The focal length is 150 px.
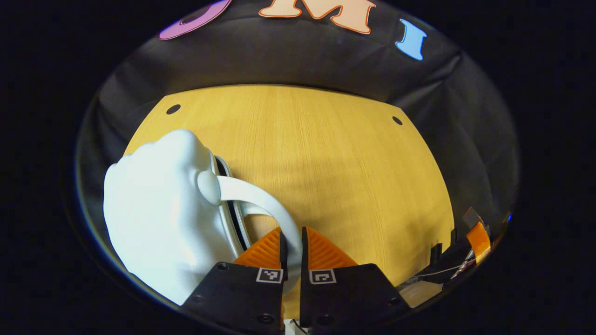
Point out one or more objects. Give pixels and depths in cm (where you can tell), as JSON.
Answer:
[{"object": "wooden table", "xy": [335, 153], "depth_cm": 35.8}, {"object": "suitcase", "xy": [158, 218]}]

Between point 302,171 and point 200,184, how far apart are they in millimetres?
218

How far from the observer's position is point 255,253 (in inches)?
3.73

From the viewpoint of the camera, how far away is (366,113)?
49.3cm

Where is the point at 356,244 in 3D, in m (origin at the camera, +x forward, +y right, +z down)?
(0.256, 0.119, 0.172)

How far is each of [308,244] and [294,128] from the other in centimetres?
32.6

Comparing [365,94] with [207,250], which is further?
[365,94]

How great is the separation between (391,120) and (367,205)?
0.476 m

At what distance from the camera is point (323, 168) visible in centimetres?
32.9

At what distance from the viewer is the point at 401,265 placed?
0.769ft

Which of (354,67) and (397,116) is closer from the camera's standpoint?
(354,67)

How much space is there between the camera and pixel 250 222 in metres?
0.230

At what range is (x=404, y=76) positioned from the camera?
37.9cm

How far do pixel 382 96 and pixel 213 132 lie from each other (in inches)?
26.77

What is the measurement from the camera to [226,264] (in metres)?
0.068

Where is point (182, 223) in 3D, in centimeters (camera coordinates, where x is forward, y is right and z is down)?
(9.5, -10.4, 5.4)

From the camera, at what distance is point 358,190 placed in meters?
0.319

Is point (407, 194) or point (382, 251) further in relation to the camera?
point (407, 194)
